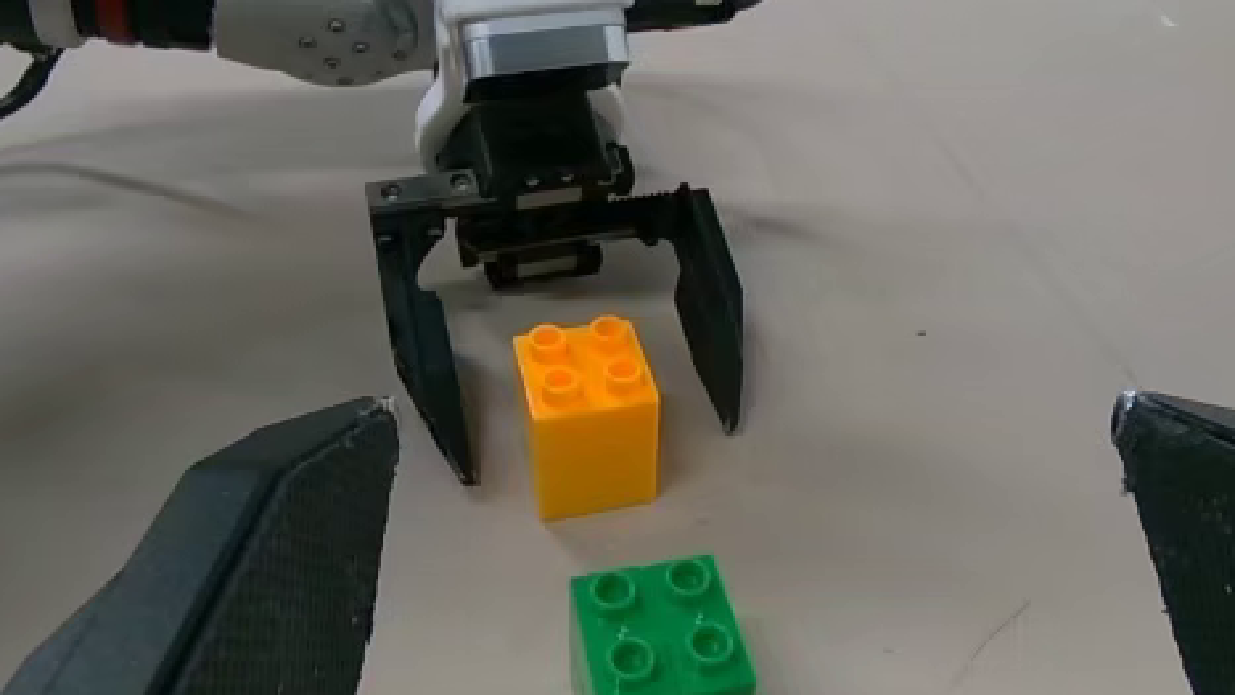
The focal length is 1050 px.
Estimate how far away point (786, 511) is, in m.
0.281
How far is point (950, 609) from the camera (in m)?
0.259
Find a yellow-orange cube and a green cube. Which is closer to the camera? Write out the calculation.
Yellow-orange cube: pixel (585, 408), depth: about 25.8 cm
Green cube: pixel (659, 672), depth: about 20.6 cm
Comparison: 20.6 < 25.8
Answer: green cube
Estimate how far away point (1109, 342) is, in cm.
34.4
